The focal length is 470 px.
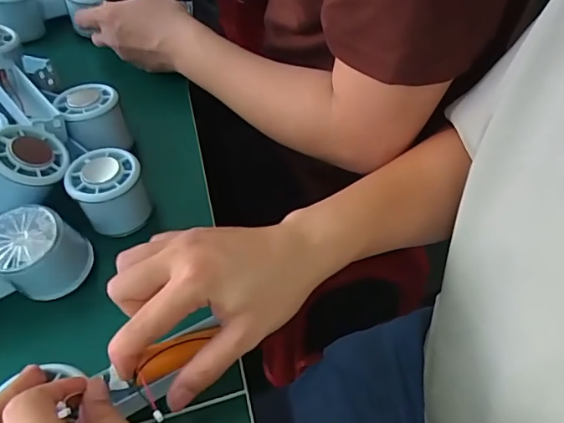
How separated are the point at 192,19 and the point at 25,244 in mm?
281

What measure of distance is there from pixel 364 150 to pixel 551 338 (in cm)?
23.5

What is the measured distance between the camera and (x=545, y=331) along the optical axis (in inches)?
9.94

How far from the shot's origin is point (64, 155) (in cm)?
42.4

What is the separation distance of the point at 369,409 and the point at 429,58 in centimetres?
36.0

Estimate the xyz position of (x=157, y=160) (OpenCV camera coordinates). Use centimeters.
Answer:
(-17.0, -7.4, 69.5)

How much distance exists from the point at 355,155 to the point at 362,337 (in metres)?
0.241

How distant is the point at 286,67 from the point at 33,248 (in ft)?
0.872

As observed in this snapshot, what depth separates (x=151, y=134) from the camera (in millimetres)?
663

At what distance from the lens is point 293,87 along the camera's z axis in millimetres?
441

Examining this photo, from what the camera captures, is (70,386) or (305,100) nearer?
(70,386)

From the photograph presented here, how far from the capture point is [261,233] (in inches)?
13.48

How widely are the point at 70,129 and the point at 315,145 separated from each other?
8.76 inches

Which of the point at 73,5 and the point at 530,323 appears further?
the point at 73,5

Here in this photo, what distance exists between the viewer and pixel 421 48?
332 mm

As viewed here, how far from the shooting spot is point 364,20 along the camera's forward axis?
34.0 centimetres

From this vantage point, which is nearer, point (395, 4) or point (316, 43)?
point (395, 4)

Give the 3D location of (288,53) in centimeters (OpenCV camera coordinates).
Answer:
(1.1, -18.7, 54.9)

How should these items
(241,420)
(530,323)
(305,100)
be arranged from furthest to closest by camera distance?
(305,100), (241,420), (530,323)

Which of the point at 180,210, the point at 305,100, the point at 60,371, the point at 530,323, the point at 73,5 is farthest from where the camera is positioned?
the point at 180,210

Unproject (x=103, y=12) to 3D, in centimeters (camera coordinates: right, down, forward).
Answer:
(-18.7, -21.5, 52.4)

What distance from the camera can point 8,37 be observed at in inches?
18.88

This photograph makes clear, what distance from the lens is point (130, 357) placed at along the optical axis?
30.2 cm
